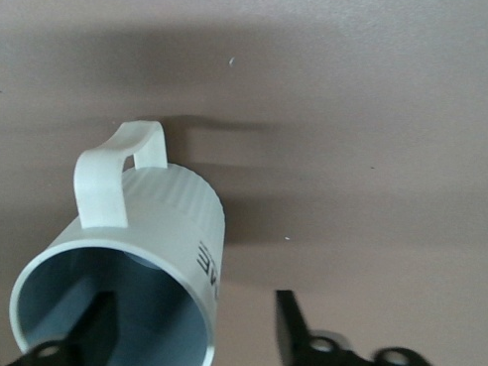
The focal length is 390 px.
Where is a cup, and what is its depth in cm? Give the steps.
Position in the image: (143, 240)
Edge pixels: (64, 230), (216, 308)
Apparent size = sqrt((216 - 64)^2 + (308 - 230)^2) = 171 px
Physical size: about 7.0 cm
Distance from the camera = focal length * physical size / apparent size = 390 * 7.0 / 171 = 16.0 cm
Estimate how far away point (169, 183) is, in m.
0.204
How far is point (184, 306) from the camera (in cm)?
20.9
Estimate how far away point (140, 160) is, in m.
0.217
